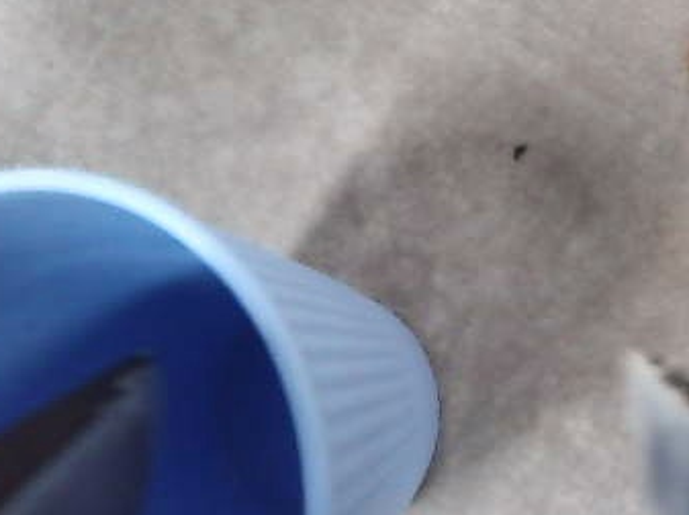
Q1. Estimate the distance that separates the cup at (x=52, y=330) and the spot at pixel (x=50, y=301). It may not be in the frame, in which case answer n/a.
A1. Approximately 0.8 cm.

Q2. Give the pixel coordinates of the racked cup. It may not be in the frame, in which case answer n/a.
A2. n/a

